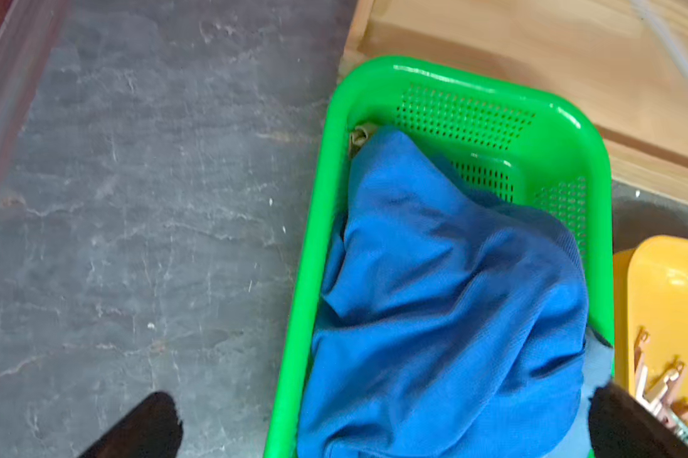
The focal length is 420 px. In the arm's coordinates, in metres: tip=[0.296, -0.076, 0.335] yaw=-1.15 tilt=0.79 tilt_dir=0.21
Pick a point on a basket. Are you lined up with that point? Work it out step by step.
Basket: pixel (521, 143)
Going straight down, the gripper lands at: (319, 338)
Offset right in the picture ≈ 0.209 m
Offset up in the picture ≈ 0.178 m
Picture right, in the arm's axes = (cos(yaw), sin(yaw)) = (cos(-1.15), sin(-1.15)) = (0.408, -0.913)
Picture up, in the arm's axes = (-sin(yaw), cos(yaw)) = (0.913, 0.408)
Move = offset right × picture right + offset up × picture up = 0.209 × (0.408, -0.913) + 0.178 × (0.913, 0.408) = (0.248, -0.118) m
Target = tip + move = (0.296, -0.076) + (0.248, -0.118) = (0.544, -0.194) m
Distance to move = √(0.248² + (-0.118)²) = 0.275 m
Lined up (within 0.02 m)? 0.275 ≥ 0.02, so no
